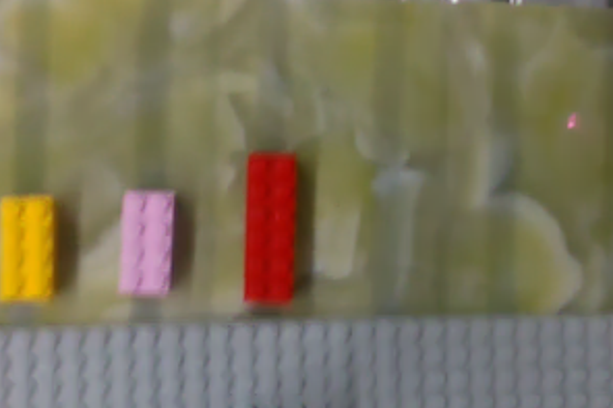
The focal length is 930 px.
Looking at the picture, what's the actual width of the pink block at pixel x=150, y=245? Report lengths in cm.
Around 1.6 cm across.
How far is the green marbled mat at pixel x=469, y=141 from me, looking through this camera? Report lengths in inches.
It's roughly 12.4 in from the lens.
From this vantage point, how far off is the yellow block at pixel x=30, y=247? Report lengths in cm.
Its depth is about 29.2 cm.
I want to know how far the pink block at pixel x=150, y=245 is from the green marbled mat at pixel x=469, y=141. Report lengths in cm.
It's about 11.2 cm.
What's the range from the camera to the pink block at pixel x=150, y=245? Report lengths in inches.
I'd say 11.6 in.
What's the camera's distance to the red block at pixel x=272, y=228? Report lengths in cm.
About 29.8 cm.
